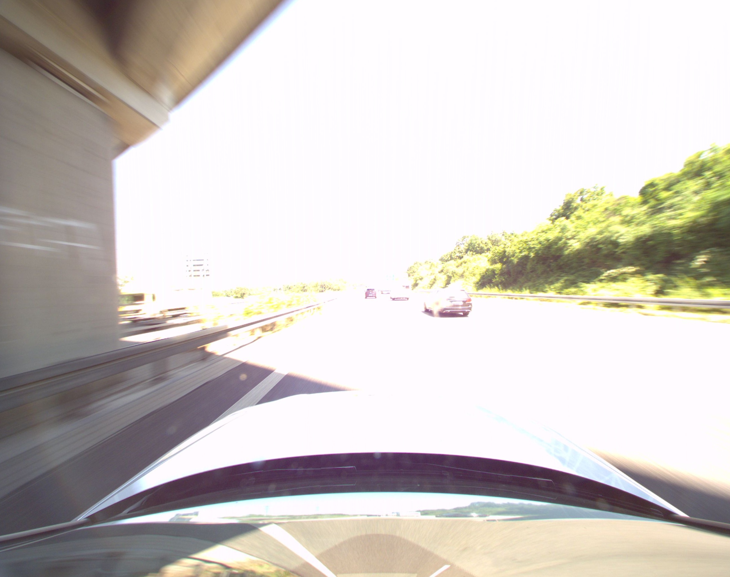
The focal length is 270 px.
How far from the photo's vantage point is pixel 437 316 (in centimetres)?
1443

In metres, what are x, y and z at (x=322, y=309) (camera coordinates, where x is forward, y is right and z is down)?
(16.13, -2.83, 1.34)

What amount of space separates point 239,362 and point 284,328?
486 centimetres

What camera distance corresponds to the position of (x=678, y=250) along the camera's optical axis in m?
16.5

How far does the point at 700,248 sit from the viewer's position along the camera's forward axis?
15336 mm

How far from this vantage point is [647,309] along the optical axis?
46.7ft

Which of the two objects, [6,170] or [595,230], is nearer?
[6,170]

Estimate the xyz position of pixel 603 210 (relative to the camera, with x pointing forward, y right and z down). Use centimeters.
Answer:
(2503, 2135, -693)

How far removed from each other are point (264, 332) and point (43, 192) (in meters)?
6.71

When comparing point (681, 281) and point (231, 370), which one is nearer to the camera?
point (231, 370)

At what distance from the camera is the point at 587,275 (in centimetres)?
2290

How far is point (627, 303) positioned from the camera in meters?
15.9

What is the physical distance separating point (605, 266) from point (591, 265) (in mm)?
1567

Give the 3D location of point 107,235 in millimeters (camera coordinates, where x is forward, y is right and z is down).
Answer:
(4501, -4331, -829)

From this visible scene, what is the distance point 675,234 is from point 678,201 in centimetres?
319

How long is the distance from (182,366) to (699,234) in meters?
24.9

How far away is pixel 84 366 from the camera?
3.16m

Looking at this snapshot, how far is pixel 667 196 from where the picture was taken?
63.1 feet

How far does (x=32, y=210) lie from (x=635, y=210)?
33.3m

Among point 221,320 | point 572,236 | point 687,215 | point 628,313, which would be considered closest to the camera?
point 221,320

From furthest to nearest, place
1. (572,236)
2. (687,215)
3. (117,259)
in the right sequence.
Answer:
1. (572,236)
2. (687,215)
3. (117,259)

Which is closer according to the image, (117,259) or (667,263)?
(117,259)

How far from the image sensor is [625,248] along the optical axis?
1965 cm
